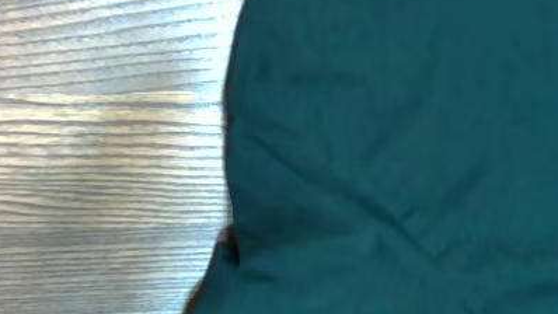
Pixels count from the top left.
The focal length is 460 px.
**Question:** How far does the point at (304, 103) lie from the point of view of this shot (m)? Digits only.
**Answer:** 0.253

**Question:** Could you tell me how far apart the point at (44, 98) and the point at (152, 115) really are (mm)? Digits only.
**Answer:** 54

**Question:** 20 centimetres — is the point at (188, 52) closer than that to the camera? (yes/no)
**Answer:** No

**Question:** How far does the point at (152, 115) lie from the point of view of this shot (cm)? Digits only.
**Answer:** 24.0

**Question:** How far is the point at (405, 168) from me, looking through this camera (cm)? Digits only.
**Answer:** 26.8

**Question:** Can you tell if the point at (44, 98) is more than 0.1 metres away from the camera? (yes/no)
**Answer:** Yes

